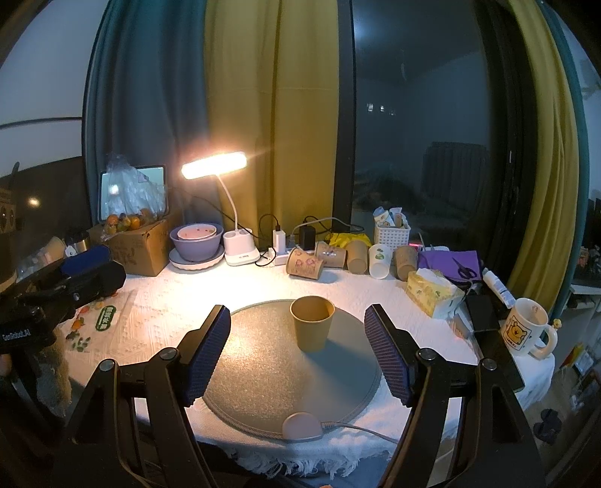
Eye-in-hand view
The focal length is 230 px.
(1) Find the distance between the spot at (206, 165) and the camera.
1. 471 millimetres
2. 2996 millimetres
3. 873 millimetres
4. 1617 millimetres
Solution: 1
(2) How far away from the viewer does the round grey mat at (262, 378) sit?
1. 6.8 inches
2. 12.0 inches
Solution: 2
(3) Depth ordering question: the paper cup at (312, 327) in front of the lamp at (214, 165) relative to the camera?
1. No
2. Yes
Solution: 2
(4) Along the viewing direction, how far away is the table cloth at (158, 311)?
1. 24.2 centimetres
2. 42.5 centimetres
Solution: 2
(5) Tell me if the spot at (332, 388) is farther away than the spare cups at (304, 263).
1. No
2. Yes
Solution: 1
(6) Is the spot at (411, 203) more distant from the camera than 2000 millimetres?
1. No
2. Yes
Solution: 1
